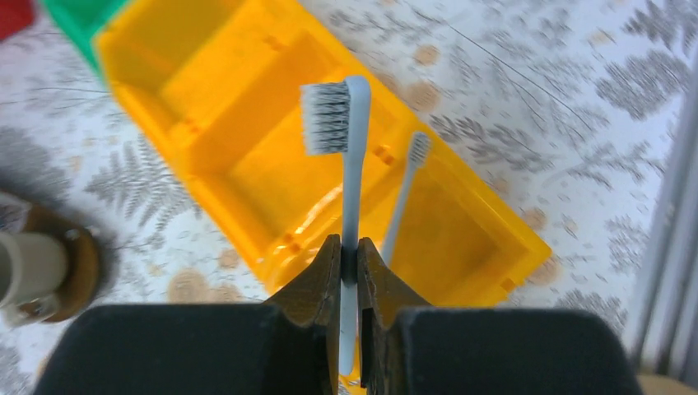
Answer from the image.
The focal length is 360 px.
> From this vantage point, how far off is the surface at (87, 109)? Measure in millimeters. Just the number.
383
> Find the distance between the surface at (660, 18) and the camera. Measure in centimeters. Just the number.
29.3
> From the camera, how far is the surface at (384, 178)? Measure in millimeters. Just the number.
243
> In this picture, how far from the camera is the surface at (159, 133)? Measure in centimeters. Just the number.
31.3
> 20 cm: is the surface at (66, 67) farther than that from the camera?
Yes
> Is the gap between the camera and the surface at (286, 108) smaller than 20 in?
Yes
